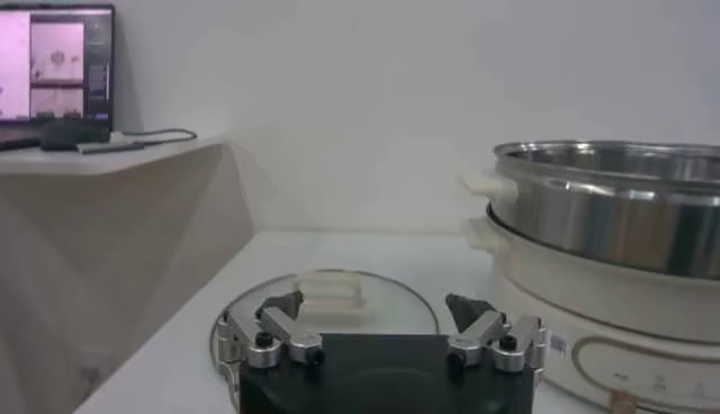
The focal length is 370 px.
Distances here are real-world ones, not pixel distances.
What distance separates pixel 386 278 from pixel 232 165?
42.4 cm

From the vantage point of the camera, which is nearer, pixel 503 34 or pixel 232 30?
pixel 503 34

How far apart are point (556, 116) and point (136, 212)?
90.3cm

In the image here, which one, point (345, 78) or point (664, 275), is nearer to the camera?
point (664, 275)

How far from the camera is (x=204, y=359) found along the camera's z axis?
417 millimetres

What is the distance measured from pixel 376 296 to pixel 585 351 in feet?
0.877

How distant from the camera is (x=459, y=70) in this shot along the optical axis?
26.94 inches

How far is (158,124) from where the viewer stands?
2.574ft

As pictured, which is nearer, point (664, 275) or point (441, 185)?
point (664, 275)

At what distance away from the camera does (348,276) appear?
451 millimetres

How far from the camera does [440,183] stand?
0.735 m

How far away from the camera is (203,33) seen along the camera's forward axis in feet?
2.396

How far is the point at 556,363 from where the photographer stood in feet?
1.177

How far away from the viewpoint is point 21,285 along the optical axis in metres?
0.927

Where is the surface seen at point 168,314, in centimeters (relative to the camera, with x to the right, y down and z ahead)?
(-46.3, 24.4, 89.0)

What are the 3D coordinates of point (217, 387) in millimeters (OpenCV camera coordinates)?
(-146, 178, 377)

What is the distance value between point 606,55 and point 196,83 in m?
0.779
